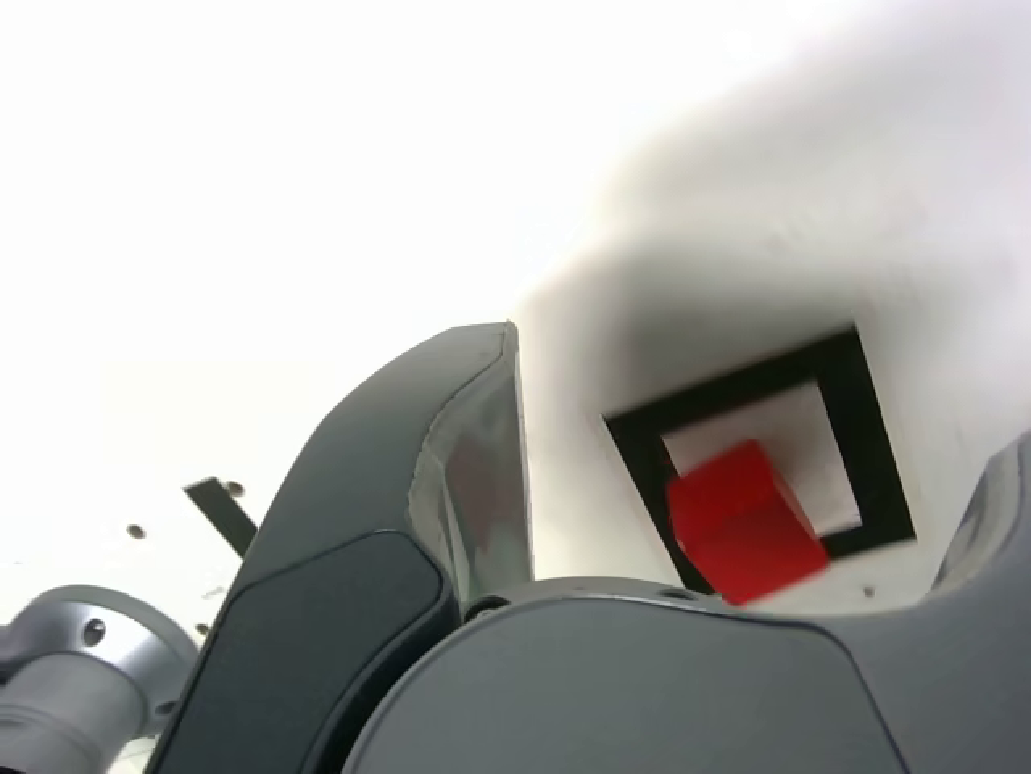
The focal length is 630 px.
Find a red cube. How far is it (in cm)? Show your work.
Pixel: (745, 518)
Opposite edges: (702, 462), (778, 590)
Apparent size = √((778 - 702)² + (590 - 462)²) = 149 px
Actual size ≈ 5.4 cm
Depth = focal length · actual size / apparent size = 630 · 5.4 / 149 = 22.8 cm
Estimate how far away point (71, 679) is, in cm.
30.3
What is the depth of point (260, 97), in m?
0.209
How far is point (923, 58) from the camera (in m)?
0.185
